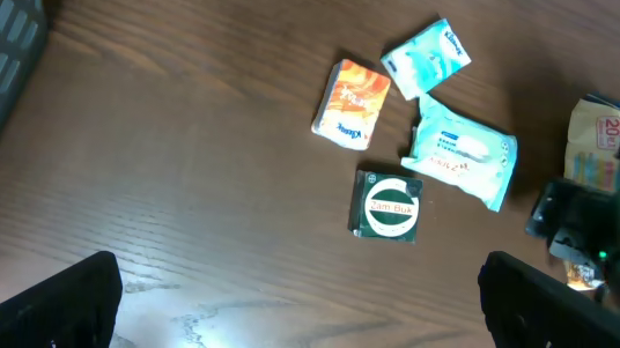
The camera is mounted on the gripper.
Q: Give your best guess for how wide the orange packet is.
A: roughly 2.2 inches
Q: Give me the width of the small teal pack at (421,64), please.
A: roughly 2.0 inches
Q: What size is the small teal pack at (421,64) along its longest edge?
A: roughly 3.0 inches
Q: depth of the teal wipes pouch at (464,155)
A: roughly 14.6 inches
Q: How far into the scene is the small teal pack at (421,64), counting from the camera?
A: roughly 14.4 inches
